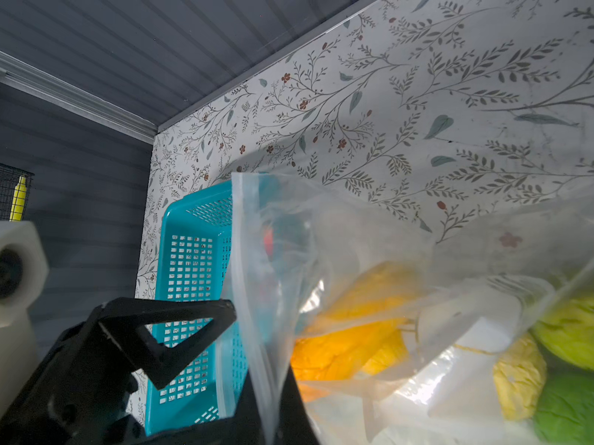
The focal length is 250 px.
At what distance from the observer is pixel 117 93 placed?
1.988ft

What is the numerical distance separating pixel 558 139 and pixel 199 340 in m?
0.345

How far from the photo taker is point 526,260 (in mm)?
245

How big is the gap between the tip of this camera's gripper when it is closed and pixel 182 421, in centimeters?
39.7

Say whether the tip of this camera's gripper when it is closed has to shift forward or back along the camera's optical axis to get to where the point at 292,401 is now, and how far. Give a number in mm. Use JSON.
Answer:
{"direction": "back", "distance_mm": 27}

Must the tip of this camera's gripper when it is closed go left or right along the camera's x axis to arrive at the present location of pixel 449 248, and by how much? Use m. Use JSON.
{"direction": "right", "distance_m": 0.169}

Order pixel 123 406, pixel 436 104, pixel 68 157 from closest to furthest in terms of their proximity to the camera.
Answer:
1. pixel 123 406
2. pixel 436 104
3. pixel 68 157

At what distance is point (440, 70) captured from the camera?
0.314 metres

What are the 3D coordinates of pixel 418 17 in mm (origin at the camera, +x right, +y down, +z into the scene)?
(155, -248, 336)

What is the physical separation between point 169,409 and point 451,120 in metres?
0.532

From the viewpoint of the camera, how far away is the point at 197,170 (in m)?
0.567

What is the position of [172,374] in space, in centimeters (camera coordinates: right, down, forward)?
(-8.6, 9.8, 16.5)

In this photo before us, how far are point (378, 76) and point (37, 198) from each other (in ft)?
2.473

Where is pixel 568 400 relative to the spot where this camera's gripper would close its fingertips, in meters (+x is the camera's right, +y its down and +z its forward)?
(0.186, 0.060, 0.092)

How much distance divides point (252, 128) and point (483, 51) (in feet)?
1.140

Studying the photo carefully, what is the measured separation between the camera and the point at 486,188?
275 mm

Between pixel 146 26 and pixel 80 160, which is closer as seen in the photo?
pixel 146 26

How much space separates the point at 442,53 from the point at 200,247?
45.2cm

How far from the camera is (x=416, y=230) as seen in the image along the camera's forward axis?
0.303 m

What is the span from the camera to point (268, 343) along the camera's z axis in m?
0.089

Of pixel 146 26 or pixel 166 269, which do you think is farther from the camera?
pixel 146 26

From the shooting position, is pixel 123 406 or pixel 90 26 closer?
pixel 123 406

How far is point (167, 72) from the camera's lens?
54.3 cm

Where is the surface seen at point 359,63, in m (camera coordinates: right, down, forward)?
(0.089, -0.218, 0.373)

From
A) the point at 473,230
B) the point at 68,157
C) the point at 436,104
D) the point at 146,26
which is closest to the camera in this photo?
the point at 473,230

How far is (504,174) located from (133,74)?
2.323 feet

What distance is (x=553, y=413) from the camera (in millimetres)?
190
